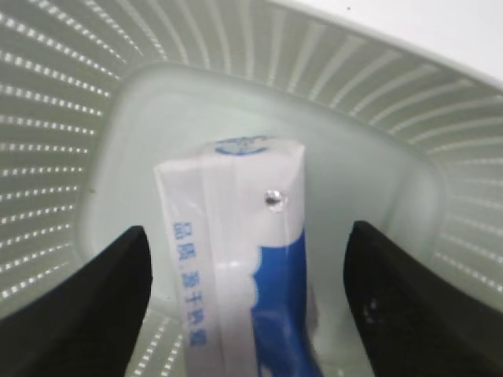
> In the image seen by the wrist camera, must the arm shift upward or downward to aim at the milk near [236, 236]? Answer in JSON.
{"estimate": "up"}
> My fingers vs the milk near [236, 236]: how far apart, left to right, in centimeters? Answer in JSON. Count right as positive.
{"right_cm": -0.3}
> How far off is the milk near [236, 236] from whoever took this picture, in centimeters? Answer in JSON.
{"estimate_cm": 9.0}
